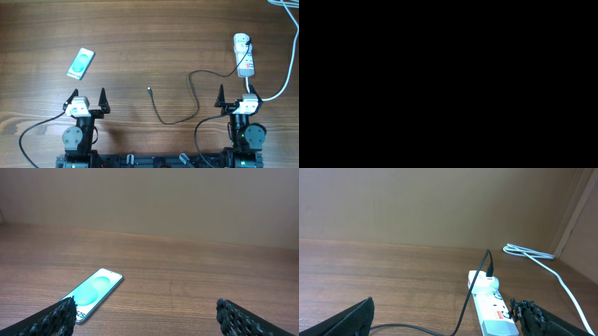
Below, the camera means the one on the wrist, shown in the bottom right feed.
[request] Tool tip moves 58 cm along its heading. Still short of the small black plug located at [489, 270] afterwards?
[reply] No.
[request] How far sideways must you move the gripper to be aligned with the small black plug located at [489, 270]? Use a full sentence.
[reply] Centering the tool tip on the small black plug located at [489, 270] calls for a sideways translation of 98 mm right.
